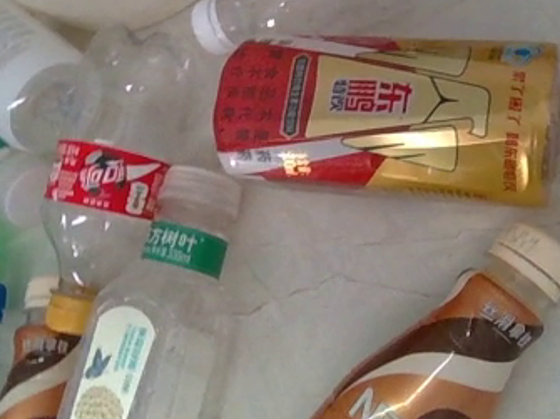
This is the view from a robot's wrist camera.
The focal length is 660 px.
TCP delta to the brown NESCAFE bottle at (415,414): 4.2 centimeters right, 12.2 centimeters down, 9.4 centimeters forward
